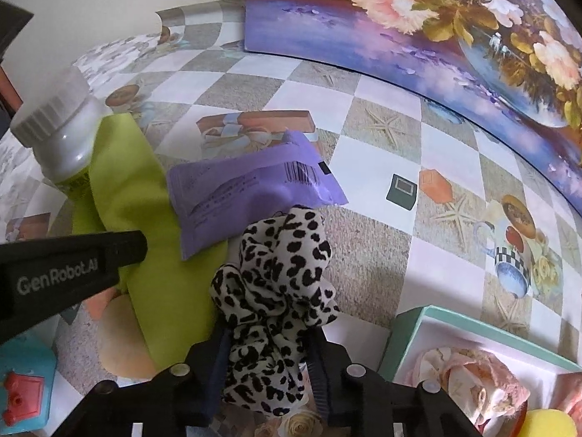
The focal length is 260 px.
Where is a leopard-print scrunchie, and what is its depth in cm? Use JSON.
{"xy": [277, 294], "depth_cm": 10.3}
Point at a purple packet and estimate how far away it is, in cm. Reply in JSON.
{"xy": [248, 190], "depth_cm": 12.0}
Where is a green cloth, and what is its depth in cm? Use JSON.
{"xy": [135, 207], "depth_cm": 12.2}
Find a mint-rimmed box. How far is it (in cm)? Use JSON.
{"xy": [477, 327], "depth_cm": 9.4}
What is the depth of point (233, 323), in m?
0.10
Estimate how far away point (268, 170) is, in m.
0.12
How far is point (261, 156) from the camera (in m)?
0.12
